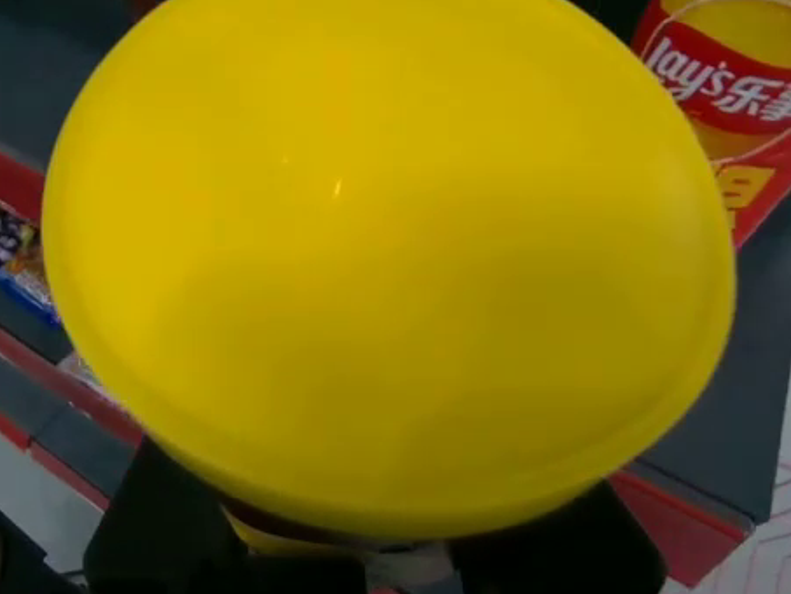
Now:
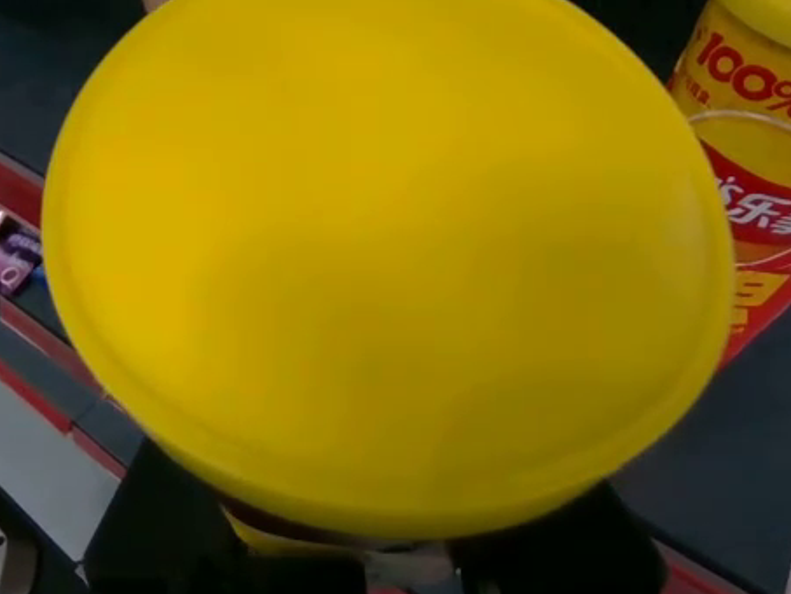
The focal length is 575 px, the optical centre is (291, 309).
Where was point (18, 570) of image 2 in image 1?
out of view
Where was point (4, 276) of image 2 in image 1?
out of view
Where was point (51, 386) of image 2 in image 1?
[8, 401]
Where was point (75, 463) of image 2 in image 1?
[34, 480]
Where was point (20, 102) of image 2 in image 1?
out of view
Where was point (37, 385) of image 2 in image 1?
out of view
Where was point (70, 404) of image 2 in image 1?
[29, 418]
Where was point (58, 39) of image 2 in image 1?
[26, 25]
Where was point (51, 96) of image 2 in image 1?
[21, 77]
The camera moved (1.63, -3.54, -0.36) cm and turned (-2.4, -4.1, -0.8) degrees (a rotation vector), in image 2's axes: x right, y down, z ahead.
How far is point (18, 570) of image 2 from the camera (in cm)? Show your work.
Match in image 1: out of view, so can't triangulate
Estimated depth ~ 38.2 cm
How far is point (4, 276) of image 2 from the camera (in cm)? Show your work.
Match in image 1: out of view, so can't triangulate
Estimated depth ~ 90.7 cm
